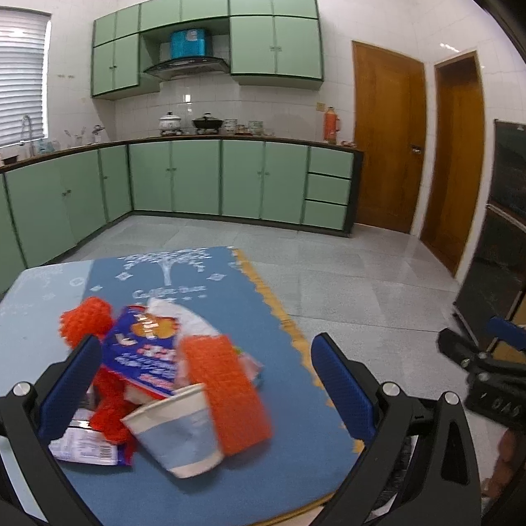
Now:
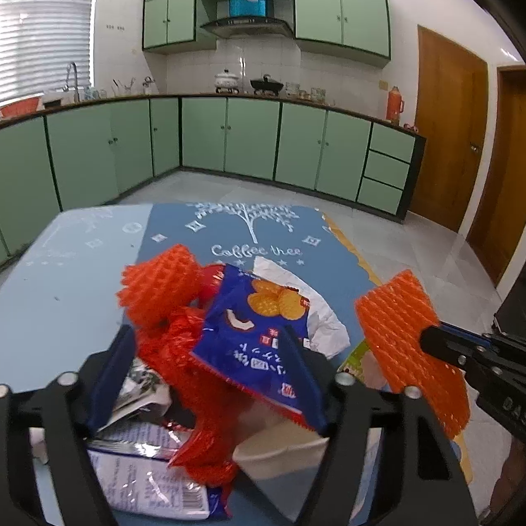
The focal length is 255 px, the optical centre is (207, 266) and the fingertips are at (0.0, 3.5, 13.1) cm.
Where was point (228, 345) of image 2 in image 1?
[114, 354]
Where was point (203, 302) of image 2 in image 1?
[109, 331]
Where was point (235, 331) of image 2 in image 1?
[120, 346]
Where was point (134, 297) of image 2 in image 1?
[67, 330]
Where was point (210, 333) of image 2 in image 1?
[104, 348]
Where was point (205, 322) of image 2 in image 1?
[103, 342]
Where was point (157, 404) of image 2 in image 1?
[85, 395]
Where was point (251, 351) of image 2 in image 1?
[129, 357]
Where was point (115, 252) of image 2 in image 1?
[64, 302]
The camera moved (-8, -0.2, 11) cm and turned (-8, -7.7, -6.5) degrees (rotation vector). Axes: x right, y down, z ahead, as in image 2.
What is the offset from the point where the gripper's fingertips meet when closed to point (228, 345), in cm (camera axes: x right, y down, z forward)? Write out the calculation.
In image 1: (114, 354)
Lens distortion: too large to triangulate
Depth by eye ≈ 14.5 cm
Right of the camera = (x - centre x) * depth / focal length = (228 - 207) * 14.5 / 255 = 1.2 cm
Down from the camera = (y - centre y) * depth / focal length = (345 - 266) * 14.5 / 255 = 4.5 cm
Offset = (right, down, depth) - fingertips = (1.2, 4.5, 14.5) - (0.0, 3.5, 13.1) = (1.2, 1.0, 1.4) cm
Between the fingers? maybe
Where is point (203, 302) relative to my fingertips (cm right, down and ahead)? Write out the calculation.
In image 1: (109, 331)
Lens distortion: too large to triangulate
Depth by eye ≈ 19.0 cm
Right of the camera = (x - centre x) * depth / focal length = (203 - 207) * 19.0 / 255 = -0.3 cm
Down from the camera = (y - centre y) * depth / focal length = (302 - 266) * 19.0 / 255 = 2.7 cm
Offset = (right, down, depth) - fingertips = (-0.3, 2.7, 19.0) - (0.0, 3.5, 13.1) = (-0.3, -0.8, 5.9) cm
Between the fingers? no
